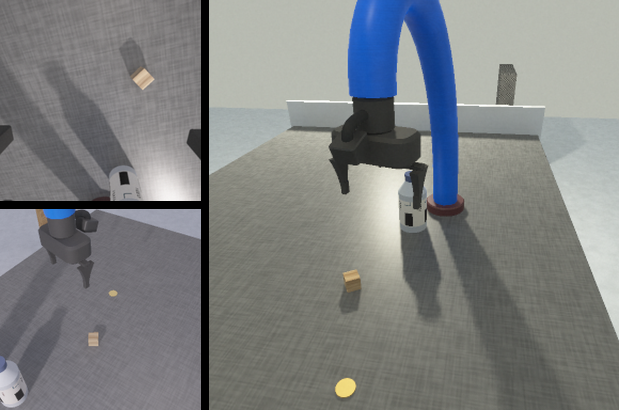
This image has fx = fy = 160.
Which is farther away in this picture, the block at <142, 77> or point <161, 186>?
point <161, 186>
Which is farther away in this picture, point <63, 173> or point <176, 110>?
point <63, 173>
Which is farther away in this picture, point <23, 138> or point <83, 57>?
point <23, 138>
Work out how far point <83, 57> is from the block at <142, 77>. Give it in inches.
3.8 inches
